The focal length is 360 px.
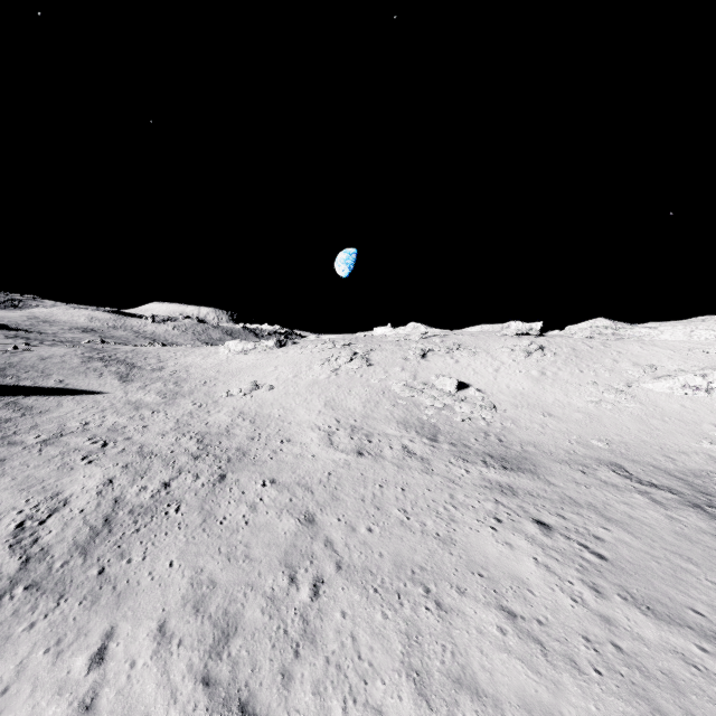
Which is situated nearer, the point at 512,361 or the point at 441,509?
the point at 441,509

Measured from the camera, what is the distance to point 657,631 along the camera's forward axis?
33.6 ft

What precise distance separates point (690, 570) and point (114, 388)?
1880 inches

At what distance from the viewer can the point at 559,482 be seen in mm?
19969

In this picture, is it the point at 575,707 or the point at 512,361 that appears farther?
the point at 512,361

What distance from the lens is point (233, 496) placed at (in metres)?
17.9

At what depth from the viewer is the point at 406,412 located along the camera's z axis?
31891 mm

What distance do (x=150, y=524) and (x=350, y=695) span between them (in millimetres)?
11022

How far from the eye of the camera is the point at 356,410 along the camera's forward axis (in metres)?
32.8

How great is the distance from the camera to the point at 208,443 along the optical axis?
25.2 m

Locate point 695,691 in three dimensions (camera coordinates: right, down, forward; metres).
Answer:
(8.12, 8.04, 8.62)

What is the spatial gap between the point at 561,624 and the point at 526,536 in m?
4.29

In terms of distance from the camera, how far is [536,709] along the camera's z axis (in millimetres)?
8391

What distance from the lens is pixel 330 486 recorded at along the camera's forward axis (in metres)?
19.0

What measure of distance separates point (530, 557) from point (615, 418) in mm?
21502

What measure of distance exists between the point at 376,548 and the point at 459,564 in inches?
124

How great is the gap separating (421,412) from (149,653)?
24850 millimetres

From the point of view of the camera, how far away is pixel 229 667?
376 inches

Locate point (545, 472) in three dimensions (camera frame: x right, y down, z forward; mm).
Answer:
(11115, 6802, 21234)

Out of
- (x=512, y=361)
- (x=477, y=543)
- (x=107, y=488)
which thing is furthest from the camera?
(x=512, y=361)

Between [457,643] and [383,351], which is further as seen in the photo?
[383,351]

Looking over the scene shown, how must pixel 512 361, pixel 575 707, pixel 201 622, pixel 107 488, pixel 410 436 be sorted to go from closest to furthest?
pixel 575 707, pixel 201 622, pixel 107 488, pixel 410 436, pixel 512 361

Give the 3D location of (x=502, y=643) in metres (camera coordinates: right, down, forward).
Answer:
(4.06, 8.02, 10.04)
